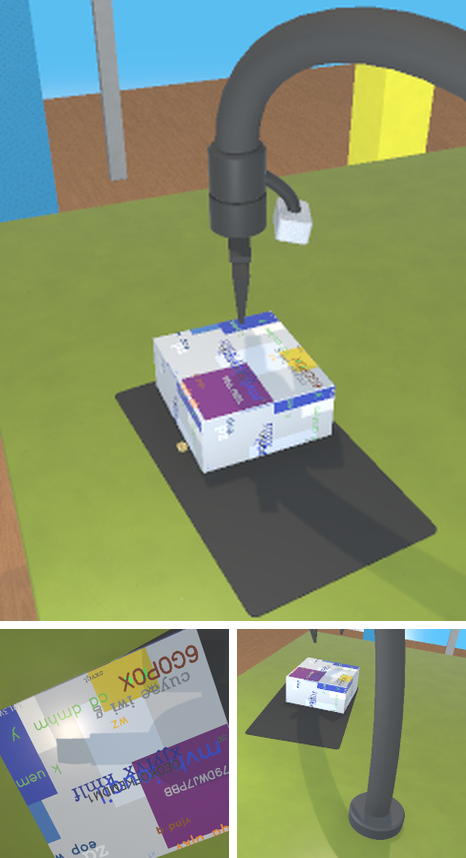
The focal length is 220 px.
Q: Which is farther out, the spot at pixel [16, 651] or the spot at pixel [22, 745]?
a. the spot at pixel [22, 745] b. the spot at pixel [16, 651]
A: b. the spot at pixel [16, 651]
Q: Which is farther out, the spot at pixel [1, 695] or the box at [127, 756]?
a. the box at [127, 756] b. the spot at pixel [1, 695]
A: b. the spot at pixel [1, 695]
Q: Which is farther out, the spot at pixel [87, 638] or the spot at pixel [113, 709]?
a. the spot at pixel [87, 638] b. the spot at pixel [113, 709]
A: a. the spot at pixel [87, 638]
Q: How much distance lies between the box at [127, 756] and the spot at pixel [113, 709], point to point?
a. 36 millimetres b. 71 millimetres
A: a. 36 millimetres
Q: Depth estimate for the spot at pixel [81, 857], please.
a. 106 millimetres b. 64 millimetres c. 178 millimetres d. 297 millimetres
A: c. 178 millimetres
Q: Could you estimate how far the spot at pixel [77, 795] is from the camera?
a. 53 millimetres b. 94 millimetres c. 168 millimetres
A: c. 168 millimetres
